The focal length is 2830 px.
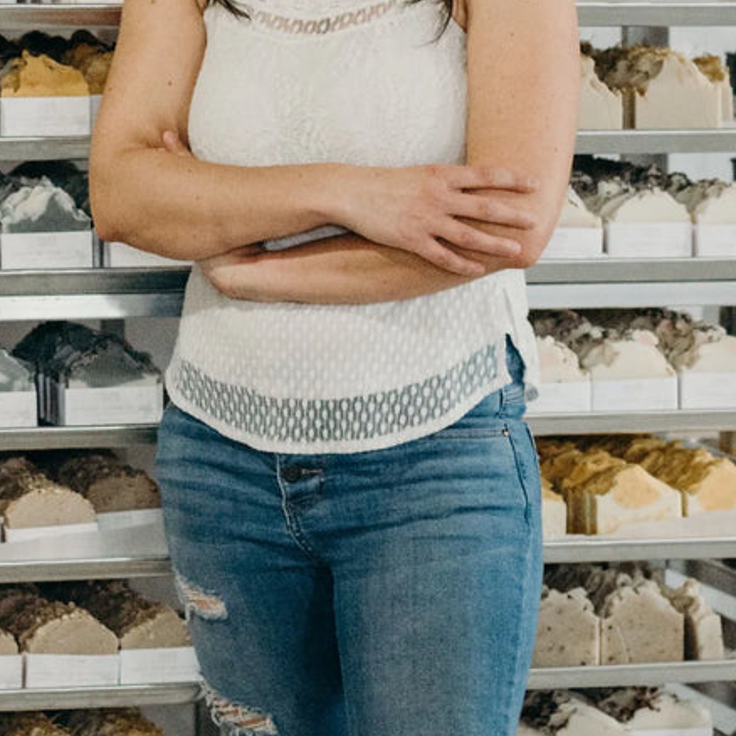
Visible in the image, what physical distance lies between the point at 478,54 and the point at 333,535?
0.60m

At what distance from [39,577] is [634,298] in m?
0.94

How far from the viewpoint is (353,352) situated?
11.0 ft

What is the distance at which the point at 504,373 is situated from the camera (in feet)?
11.2

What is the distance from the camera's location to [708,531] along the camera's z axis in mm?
4215

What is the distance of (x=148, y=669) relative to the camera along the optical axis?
13.3 feet

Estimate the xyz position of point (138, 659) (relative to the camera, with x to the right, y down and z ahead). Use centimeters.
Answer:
(-33, 42, 405)

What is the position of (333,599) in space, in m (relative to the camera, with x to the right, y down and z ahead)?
(-0.04, 0.28, 3.45)

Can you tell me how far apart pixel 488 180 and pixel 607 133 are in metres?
0.78

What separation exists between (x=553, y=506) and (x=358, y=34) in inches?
40.4

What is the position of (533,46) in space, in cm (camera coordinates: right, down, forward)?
(19, -38, 334)

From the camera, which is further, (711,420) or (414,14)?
(711,420)

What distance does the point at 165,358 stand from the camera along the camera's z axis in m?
5.10

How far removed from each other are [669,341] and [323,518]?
1002 mm

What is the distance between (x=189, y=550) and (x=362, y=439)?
31 cm

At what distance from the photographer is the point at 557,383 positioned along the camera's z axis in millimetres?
4116

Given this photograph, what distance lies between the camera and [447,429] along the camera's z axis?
3356mm

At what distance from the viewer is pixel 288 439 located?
11.1ft

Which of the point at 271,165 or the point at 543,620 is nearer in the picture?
the point at 271,165

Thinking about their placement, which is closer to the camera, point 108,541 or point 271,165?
point 271,165

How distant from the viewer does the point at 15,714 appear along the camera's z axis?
13.7 ft
